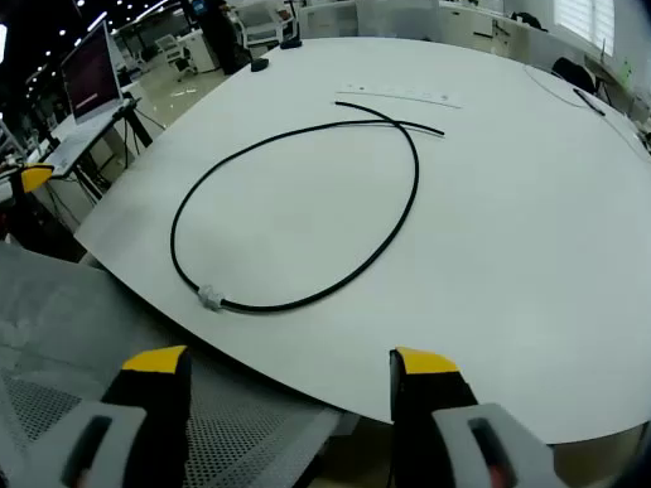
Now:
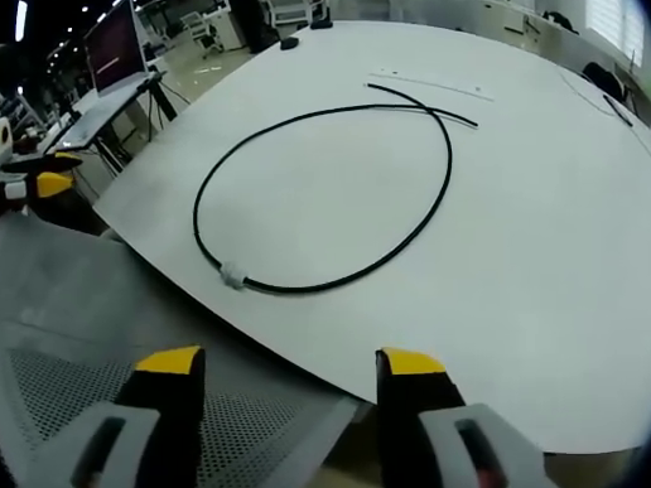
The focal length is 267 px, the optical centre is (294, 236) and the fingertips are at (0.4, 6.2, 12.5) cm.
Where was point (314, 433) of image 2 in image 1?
[296, 444]
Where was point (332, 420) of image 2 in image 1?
[313, 432]
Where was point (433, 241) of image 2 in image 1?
[406, 249]
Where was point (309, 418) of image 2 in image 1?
[290, 430]
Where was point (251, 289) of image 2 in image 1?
[229, 310]
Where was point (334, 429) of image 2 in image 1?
[316, 440]
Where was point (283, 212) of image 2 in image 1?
[257, 234]
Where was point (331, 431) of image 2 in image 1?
[312, 442]
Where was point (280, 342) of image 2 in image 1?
[261, 360]
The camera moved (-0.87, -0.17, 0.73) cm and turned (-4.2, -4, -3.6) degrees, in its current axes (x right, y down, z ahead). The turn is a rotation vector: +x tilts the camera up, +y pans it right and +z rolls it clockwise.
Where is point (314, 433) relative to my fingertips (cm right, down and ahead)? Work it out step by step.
Match in image 1: (296, 444)
Lens distortion: too large to triangulate
Estimated depth ~ 14.9 cm
Right of the camera ~ 1.4 cm
Down from the camera ~ 13.7 cm
From the fingertips = (right, down, depth) - fingertips = (1.4, 13.7, 14.9) - (0.4, 6.2, 12.5) = (1.0, 7.5, 2.4) cm
Between the fingers? no
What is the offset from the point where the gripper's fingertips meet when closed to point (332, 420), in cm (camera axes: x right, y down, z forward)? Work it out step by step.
Match in image 1: (313, 432)
Lens distortion: too large to triangulate
Estimated depth ~ 16.9 cm
Right of the camera ~ 2.9 cm
Down from the camera ~ 14.2 cm
From the fingertips = (right, down, depth) - fingertips = (2.9, 14.2, 16.9) - (0.4, 6.2, 12.5) = (2.5, 8.0, 4.4) cm
Between the fingers? no
